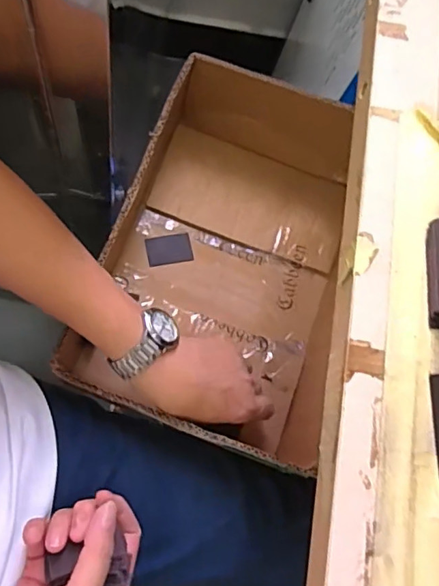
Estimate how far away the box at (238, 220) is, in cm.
56.5
